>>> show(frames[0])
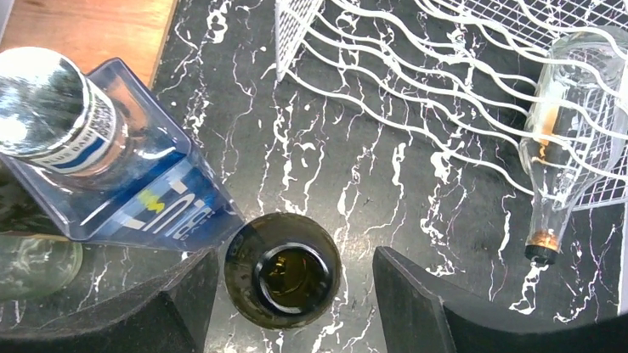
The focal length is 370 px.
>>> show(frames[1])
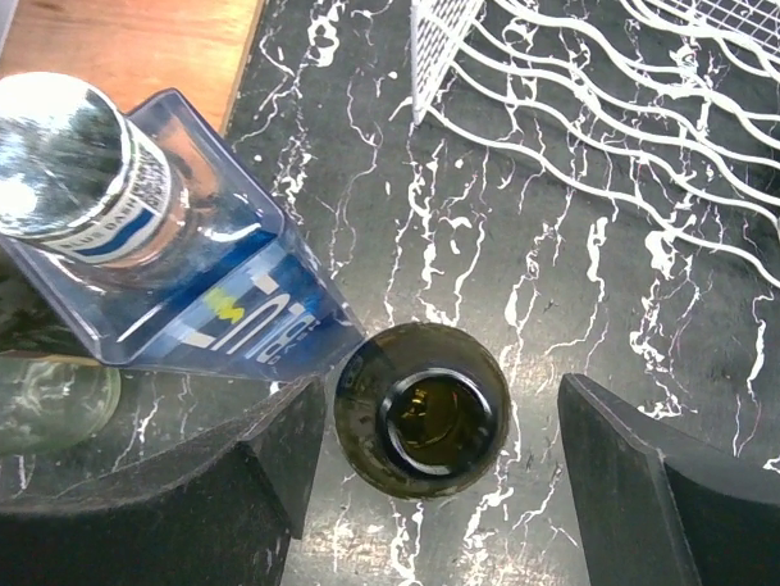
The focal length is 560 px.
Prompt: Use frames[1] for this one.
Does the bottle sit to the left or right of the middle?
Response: Left.

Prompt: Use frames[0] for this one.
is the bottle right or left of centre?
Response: Left.

